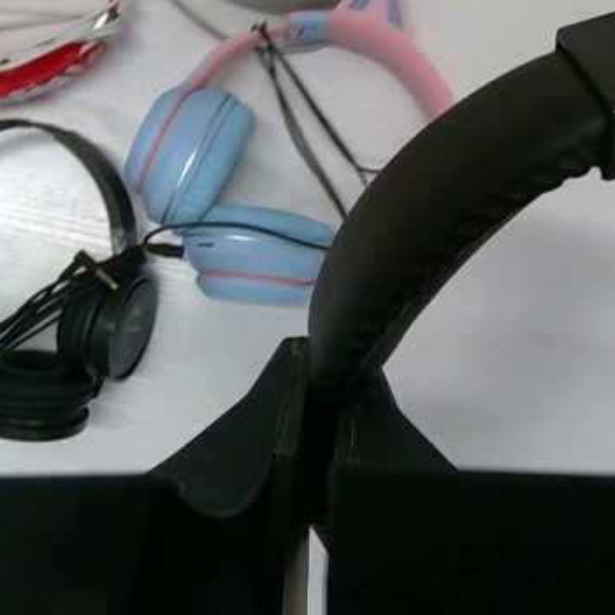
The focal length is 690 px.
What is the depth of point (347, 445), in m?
0.091
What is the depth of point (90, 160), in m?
0.384
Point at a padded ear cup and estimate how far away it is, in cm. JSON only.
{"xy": [27, 396], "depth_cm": 36.7}
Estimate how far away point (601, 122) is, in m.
0.088
